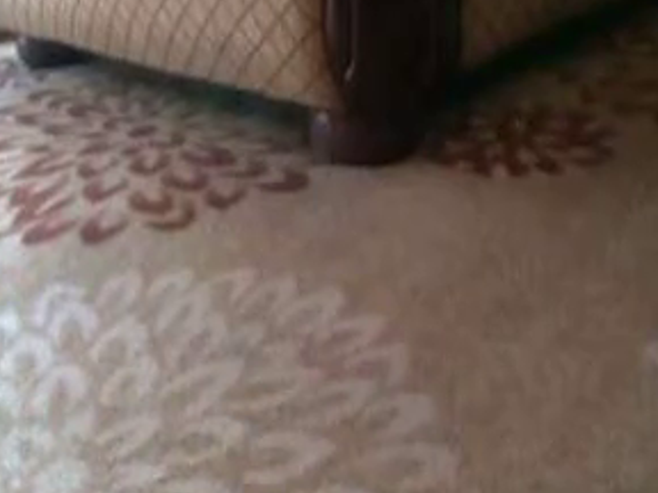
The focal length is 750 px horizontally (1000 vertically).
Does the surface at (526, 117) appear closer to the camera than the surface at (273, 268) in this picture? Answer yes or no.
No
Q: distance between the surface at (444, 103) and the surface at (487, 368) in cm? Reply in plain English.
Straight line: 47.7 centimeters.
distance from the surface at (273, 268) to the surface at (526, 33) in cm? Reply in plain English.
50.1 centimeters
Can you estimate how far the surface at (526, 117) is from the surface at (526, 300) in cm? Reply in plain English.
Roughly 35.5 centimeters.
